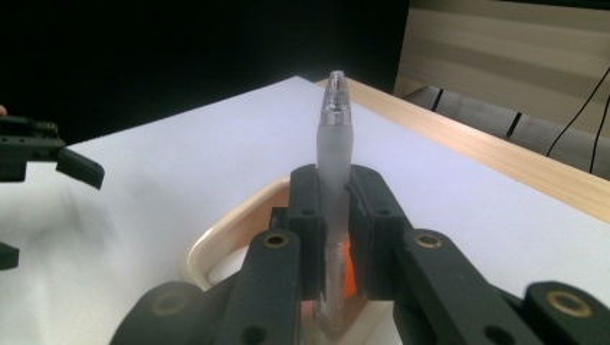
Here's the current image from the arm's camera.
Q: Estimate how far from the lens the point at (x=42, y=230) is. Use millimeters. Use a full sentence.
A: Along the camera's viewing axis, the point at (x=42, y=230) is 299 millimetres out.
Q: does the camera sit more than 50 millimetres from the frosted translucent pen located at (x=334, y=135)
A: Yes.
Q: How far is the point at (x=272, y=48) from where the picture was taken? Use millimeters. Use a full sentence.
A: The point at (x=272, y=48) is at a depth of 976 millimetres.
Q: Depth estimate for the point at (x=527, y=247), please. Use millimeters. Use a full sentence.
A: From the viewpoint of this photo, the point at (x=527, y=247) is 248 millimetres away.
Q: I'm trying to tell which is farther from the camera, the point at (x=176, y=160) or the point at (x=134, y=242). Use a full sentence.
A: For the point at (x=176, y=160) versus the point at (x=134, y=242), the deeper object is the point at (x=176, y=160).
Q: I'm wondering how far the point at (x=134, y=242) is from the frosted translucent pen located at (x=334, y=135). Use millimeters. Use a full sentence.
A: Taking depth into account, the frosted translucent pen located at (x=334, y=135) and the point at (x=134, y=242) are 259 millimetres apart.
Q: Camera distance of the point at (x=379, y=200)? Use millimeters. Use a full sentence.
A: Seen from the camera, the point at (x=379, y=200) lies at a depth of 79 millimetres.
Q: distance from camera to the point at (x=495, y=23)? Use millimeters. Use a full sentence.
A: The z-distance from the camera to the point at (x=495, y=23) is 1218 millimetres.
